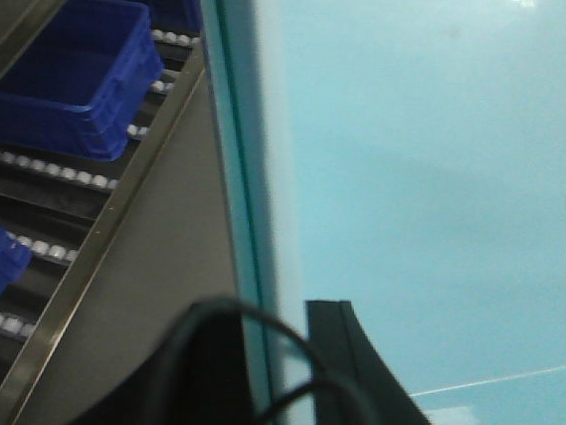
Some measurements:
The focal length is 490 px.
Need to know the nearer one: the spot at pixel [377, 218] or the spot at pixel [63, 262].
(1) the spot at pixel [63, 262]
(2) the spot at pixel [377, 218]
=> 2
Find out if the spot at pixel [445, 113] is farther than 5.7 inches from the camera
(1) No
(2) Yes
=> 2
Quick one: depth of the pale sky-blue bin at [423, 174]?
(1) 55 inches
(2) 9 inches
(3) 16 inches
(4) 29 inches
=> 2
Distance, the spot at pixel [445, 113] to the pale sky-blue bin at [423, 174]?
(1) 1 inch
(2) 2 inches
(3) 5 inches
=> 1
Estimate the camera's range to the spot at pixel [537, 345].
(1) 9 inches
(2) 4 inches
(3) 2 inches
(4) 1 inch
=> 1
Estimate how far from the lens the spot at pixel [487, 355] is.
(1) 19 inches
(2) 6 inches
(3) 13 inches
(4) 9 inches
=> 4
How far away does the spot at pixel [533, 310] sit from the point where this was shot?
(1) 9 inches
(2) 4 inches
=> 1
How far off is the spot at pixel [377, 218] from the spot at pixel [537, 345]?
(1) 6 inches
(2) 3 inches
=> 2
